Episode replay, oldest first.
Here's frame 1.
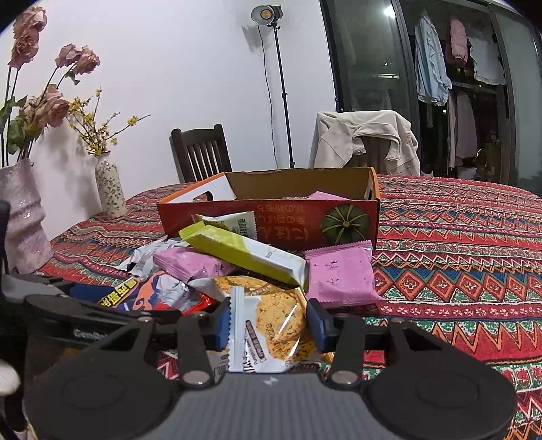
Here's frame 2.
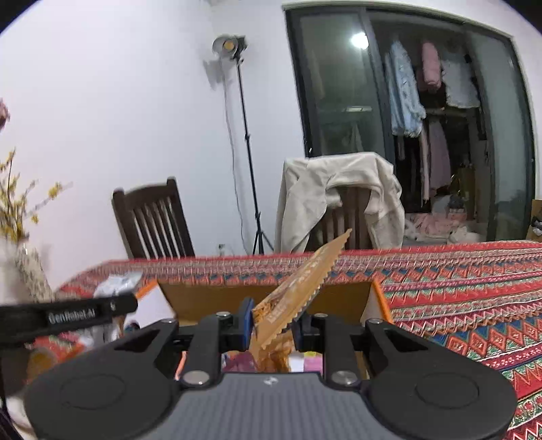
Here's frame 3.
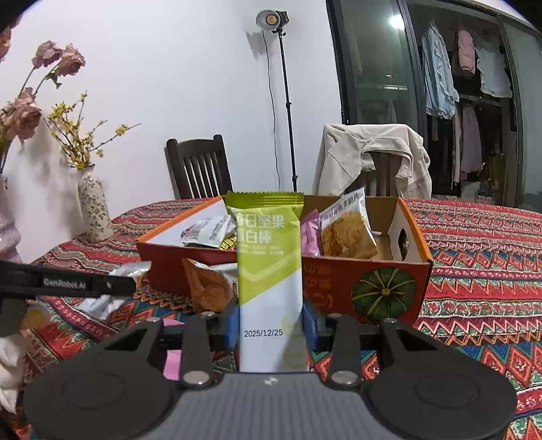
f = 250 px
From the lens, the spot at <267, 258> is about 0.131 metres away.
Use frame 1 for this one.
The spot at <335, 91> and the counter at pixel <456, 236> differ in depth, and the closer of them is the counter at pixel <456, 236>.
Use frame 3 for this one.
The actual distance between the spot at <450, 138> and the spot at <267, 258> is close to 3.313 metres.
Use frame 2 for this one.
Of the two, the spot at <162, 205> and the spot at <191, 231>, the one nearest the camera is the spot at <162, 205>.
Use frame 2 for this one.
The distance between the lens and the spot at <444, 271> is 0.405 metres.
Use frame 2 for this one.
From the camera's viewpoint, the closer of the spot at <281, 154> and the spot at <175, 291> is the spot at <175, 291>.
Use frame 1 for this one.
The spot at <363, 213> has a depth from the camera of 0.268 metres.
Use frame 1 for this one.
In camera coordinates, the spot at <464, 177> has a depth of 2.695 metres.
